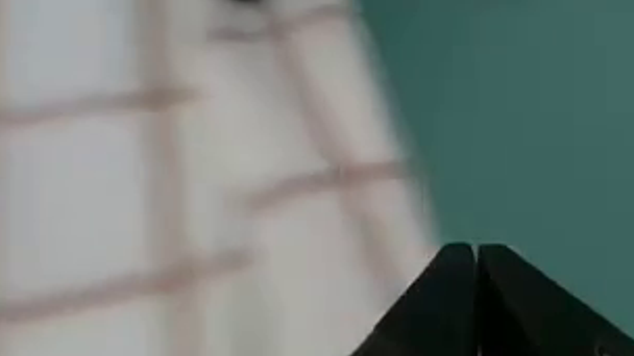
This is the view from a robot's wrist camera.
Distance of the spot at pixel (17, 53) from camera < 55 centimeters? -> Yep.
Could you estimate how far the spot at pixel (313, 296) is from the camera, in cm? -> 22.2 centimeters.
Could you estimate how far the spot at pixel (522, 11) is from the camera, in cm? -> 27.0 centimeters.
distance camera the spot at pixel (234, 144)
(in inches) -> 9.6 inches.
